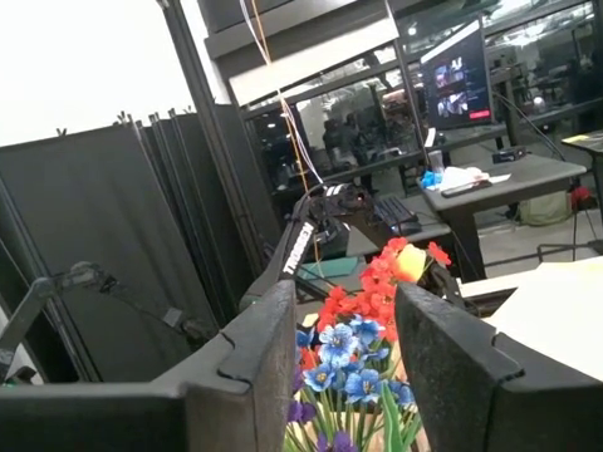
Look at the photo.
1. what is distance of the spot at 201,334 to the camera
105 centimeters
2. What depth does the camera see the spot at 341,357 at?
35 centimeters
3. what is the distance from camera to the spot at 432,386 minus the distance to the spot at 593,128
-317 centimeters
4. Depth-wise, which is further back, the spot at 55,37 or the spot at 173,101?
The spot at 173,101
